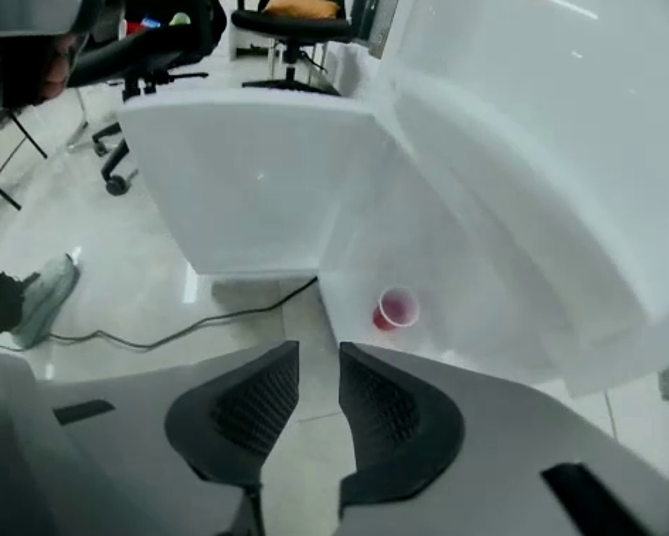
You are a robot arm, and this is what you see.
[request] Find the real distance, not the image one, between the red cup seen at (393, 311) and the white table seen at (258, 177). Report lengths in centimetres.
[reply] 32.4 centimeters
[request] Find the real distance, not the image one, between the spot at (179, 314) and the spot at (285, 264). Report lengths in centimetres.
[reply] 26.3 centimeters
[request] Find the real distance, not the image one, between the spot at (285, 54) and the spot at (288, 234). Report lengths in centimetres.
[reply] 99.2 centimeters
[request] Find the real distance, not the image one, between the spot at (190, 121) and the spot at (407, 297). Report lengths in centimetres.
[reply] 42.0 centimeters
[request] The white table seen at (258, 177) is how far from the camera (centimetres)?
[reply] 24.5 centimeters
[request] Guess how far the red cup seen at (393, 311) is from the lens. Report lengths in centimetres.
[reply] 40.2 centimeters
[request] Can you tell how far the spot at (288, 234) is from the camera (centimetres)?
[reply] 36.3 centimeters
